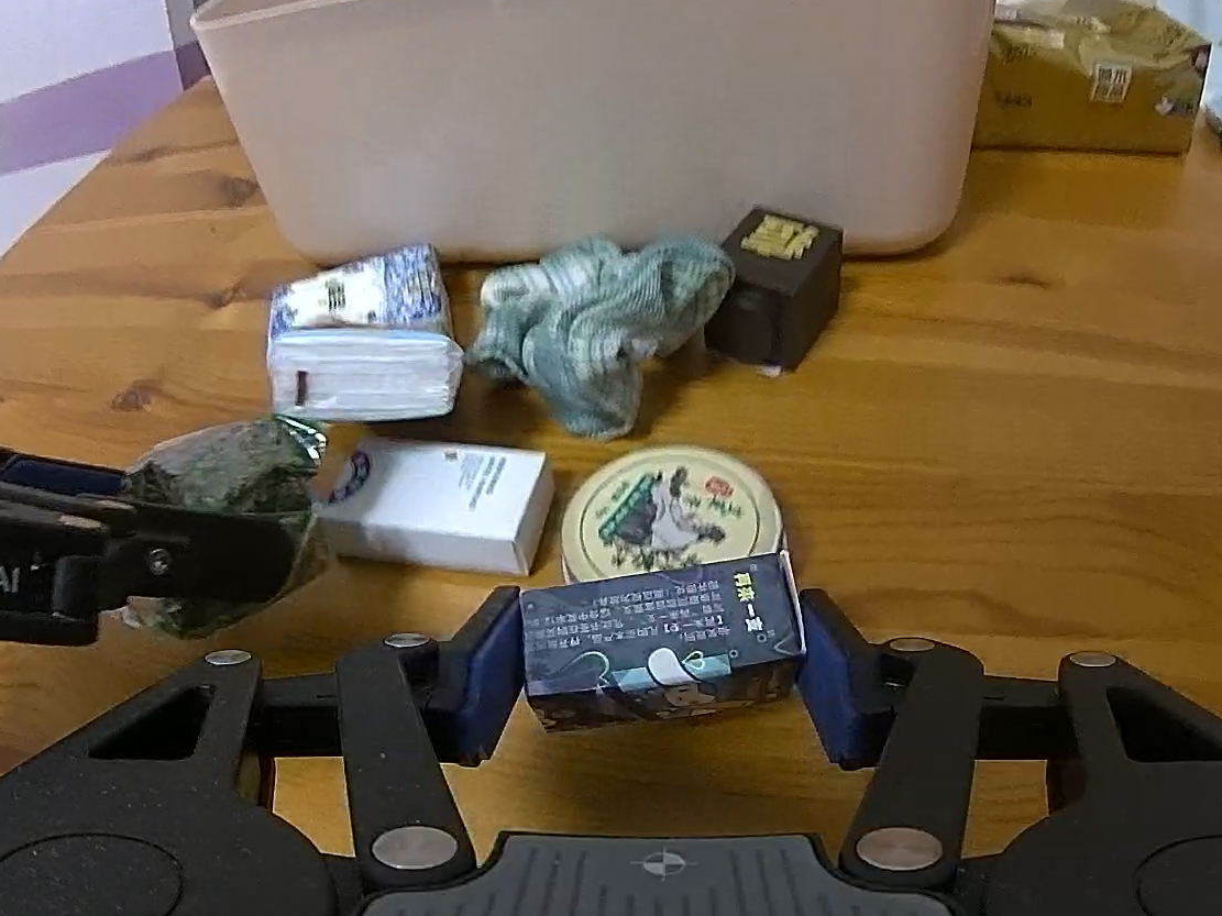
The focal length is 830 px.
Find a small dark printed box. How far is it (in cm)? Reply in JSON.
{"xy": [660, 642], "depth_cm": 12.8}
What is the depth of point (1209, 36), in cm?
57.1
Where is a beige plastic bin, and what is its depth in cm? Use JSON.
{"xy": [605, 87], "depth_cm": 23.9}
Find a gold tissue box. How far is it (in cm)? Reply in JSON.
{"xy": [1089, 87], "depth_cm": 32.1}
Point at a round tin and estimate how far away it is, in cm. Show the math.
Pixel: (671, 510)
Endpoints: (560, 523), (774, 493)
Size in pixels = √((774 − 560)² + (523 − 493)²) = 216 px
Physical size ≈ 5.2 cm
Depth = focal length × physical size / size in pixels = 830 × 5.2 / 216 = 20.0 cm
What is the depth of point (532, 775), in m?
0.170
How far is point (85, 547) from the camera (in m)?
0.106
